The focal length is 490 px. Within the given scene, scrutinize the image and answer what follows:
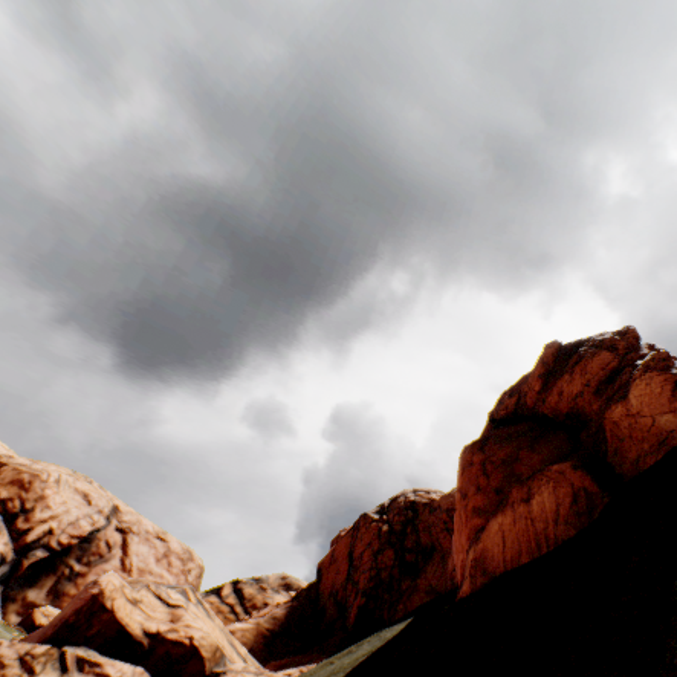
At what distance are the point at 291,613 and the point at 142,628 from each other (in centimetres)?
2339

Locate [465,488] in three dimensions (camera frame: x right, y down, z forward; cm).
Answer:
(556, 645, 2034)

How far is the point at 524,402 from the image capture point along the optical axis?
2070 cm

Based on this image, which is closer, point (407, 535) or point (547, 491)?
point (547, 491)

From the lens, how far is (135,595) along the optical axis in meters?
18.1

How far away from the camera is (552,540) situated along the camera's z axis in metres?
15.9

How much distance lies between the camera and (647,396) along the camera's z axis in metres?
14.4

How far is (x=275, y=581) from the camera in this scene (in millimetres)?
70156

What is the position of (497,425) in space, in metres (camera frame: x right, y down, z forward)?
(7.89, 4.30, 23.01)

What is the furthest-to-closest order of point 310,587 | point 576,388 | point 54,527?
point 54,527 > point 310,587 > point 576,388

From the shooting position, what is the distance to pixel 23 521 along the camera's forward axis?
51.8m

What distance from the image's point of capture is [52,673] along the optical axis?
44.5ft

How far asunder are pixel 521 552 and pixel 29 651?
48.4 feet

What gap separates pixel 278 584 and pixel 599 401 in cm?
6311

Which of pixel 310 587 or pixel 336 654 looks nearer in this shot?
pixel 336 654

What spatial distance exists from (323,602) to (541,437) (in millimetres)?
26367

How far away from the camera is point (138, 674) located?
47.6 ft

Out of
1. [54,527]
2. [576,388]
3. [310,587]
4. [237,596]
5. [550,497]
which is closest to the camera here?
[550,497]

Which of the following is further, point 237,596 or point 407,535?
point 237,596

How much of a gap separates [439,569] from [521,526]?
59.5 ft

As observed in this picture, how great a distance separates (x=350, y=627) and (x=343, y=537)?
10.4m

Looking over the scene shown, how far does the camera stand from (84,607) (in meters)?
16.1

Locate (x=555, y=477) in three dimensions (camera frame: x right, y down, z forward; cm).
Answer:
(787, 502, 1666)
